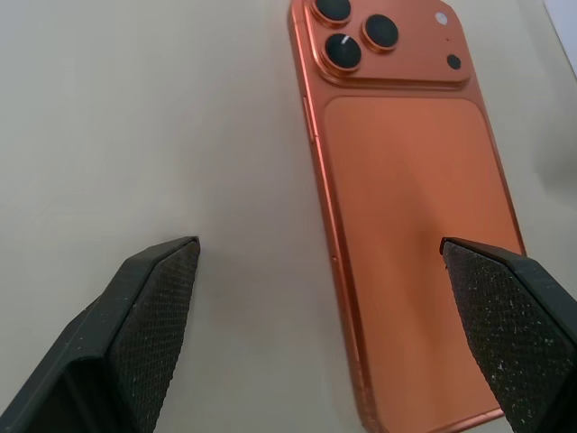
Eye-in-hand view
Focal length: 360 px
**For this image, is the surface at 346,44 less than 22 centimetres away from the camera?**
yes

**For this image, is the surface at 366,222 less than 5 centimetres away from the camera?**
no

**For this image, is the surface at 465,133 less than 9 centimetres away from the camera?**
no

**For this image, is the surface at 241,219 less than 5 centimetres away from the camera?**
no

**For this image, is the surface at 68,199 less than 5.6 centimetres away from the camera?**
no

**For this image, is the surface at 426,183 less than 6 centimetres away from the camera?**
no

